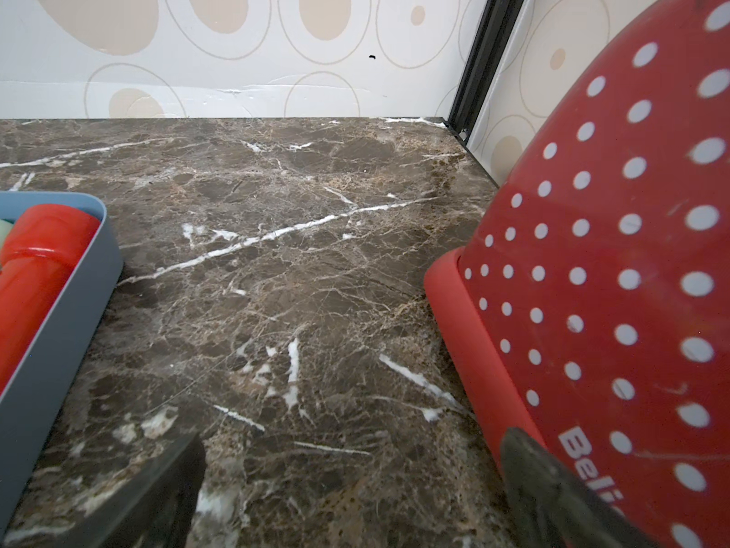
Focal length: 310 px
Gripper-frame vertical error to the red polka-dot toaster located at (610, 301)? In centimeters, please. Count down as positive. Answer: -3.2
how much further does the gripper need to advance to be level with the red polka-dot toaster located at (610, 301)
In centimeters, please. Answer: 2.8
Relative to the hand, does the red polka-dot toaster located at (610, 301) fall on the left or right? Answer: right
